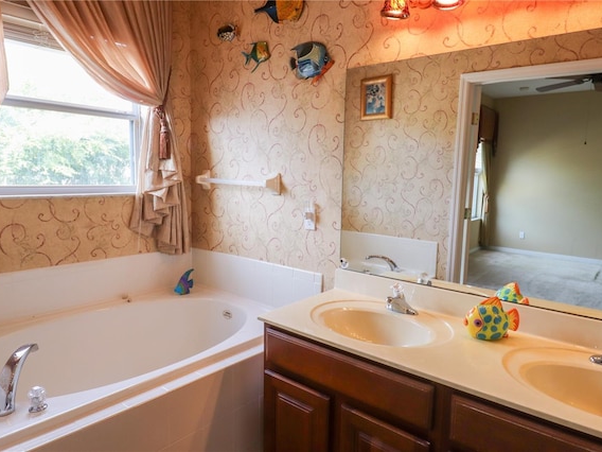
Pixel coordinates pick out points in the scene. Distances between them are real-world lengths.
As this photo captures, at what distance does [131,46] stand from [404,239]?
6.10 feet

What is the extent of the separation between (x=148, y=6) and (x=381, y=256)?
1.96 m

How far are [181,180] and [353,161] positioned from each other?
1171mm

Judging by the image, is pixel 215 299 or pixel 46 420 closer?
pixel 46 420

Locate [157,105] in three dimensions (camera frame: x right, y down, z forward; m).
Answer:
(-0.87, -0.73, 2.38)

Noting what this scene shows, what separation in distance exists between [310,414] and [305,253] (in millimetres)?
923

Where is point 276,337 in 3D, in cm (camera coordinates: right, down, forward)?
(-9, 42, 146)

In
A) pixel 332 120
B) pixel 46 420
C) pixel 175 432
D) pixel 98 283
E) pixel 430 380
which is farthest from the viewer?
pixel 98 283

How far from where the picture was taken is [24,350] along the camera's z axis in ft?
4.58

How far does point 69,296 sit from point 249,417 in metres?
1.22

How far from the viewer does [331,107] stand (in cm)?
193

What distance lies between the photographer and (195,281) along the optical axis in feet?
8.99

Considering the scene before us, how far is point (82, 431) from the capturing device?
1.28 meters

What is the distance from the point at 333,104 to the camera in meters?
1.92

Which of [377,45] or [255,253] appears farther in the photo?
[255,253]

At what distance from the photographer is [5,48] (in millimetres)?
1935

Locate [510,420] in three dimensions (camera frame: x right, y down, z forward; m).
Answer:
(0.51, 0.47, 0.94)

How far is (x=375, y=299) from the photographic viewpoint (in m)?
1.74

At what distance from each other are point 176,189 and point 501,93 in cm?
186

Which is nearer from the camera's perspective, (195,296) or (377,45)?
(377,45)

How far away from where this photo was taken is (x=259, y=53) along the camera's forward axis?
2.20 m

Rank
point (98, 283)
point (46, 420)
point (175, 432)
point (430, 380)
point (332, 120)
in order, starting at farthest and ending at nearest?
point (98, 283)
point (332, 120)
point (175, 432)
point (46, 420)
point (430, 380)

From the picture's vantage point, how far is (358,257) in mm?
1880
